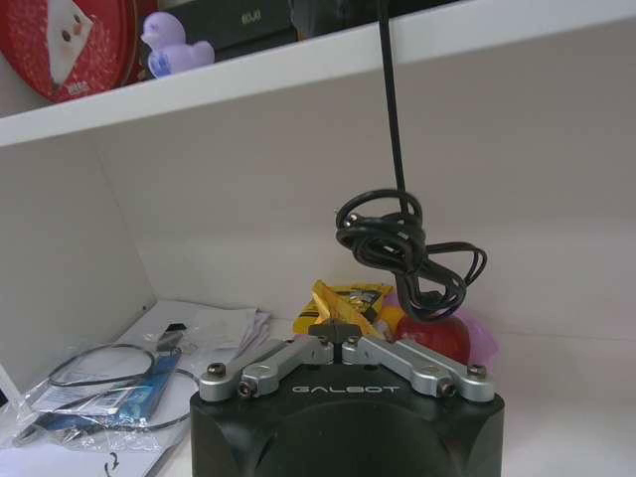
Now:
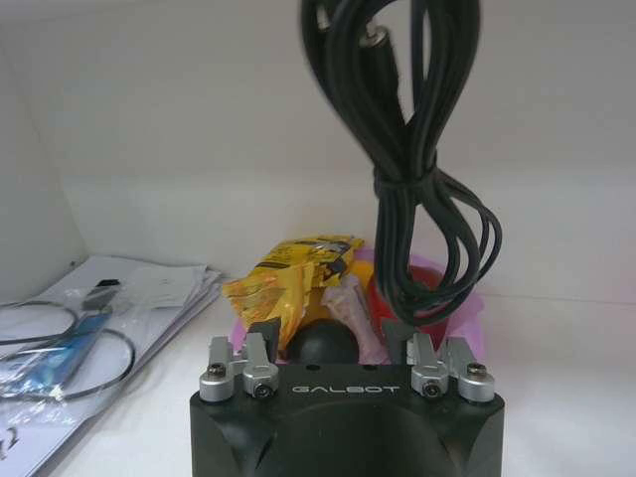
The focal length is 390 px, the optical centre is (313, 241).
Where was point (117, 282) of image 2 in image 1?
[183, 327]
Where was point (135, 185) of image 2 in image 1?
[195, 242]
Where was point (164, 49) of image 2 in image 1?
[217, 135]
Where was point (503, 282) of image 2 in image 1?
[523, 321]
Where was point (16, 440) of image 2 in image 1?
[117, 463]
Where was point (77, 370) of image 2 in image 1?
[157, 405]
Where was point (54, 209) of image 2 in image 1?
[129, 263]
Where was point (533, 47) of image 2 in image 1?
[528, 124]
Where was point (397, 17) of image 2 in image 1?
[408, 104]
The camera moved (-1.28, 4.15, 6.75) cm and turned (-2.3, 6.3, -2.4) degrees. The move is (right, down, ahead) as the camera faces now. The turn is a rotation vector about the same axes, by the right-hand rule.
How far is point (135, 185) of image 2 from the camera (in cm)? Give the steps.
In image 1: (195, 242)
Lens distortion: small
Without the rotation = (195, 242) rotated by (2.3, -6.3, 2.4) degrees = (147, 220)
Shift in y = 220 - 185 = 35 px
Pixels from centre = 220 - 241 = -21 px
Depth = (focal length * move down - pixels from centre * move ahead) / shift = (390 * 4.15 - (-21) * 6.75) / 35 = (1618.5 - (-141.75)) / 35 = 1760.25 / 35 = 50.3 cm
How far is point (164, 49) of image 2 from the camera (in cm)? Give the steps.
In image 1: (217, 135)
Lens distortion: small
Without the rotation = (217, 135) rotated by (2.3, -6.3, 2.4) degrees = (174, 109)
Shift in y = 109 - 49 = 60 px
Pixels from centre = 109 - 241 = -132 px
Depth = (focal length * move down - pixels from centre * move ahead) / shift = (390 * 4.15 - (-132) * 6.75) / 60 = (1618.5 - (-891)) / 60 = 2509.5 / 60 = 41.8 cm
